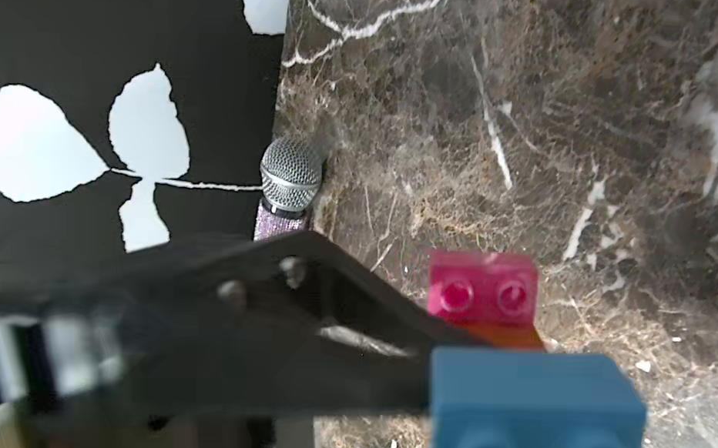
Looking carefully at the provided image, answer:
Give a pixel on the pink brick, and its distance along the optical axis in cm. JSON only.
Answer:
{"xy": [481, 295], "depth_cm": 13.2}

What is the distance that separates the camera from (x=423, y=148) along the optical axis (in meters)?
0.356

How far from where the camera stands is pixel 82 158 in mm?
582

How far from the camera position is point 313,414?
9.8 centimetres

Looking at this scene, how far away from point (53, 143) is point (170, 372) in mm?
536

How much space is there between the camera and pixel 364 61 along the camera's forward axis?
435mm

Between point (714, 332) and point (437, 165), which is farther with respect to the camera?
point (437, 165)

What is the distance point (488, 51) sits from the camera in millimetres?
307

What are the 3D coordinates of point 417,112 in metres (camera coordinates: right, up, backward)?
(0.043, 0.068, -0.364)

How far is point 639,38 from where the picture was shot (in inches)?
8.69

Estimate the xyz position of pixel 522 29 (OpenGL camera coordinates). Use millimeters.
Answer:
(90, 96, -285)

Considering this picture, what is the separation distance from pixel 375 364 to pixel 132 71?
552mm

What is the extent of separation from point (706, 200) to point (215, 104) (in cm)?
53.0

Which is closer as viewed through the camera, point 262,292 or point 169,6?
point 262,292

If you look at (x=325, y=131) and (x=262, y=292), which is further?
(x=325, y=131)

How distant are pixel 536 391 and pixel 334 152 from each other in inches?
15.99

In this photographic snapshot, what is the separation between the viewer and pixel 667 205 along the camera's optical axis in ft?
0.654

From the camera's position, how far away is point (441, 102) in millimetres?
343
